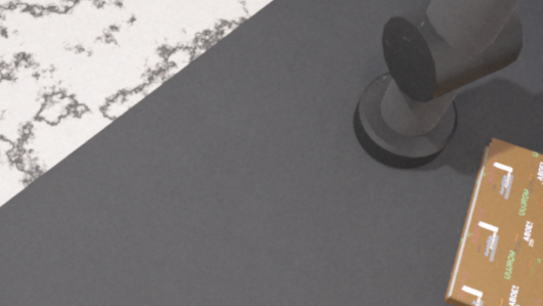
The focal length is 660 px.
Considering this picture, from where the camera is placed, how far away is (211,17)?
1.586 metres

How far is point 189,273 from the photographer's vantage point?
58.1 cm

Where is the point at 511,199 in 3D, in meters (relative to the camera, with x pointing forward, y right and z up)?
(0.619, 0.215, -0.042)

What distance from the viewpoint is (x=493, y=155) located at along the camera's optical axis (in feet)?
2.088

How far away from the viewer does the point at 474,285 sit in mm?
582

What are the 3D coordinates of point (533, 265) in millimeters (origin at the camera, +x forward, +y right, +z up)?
(595, 225, -97)

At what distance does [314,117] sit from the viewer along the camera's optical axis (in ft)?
2.156

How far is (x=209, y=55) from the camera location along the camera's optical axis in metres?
0.676

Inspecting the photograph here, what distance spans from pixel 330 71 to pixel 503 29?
0.684 ft

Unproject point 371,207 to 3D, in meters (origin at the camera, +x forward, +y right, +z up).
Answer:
(0.623, 0.092, -0.050)

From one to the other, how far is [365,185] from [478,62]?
0.172m

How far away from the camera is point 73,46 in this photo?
152.0cm

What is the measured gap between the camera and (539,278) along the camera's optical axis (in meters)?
0.590

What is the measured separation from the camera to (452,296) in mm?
576
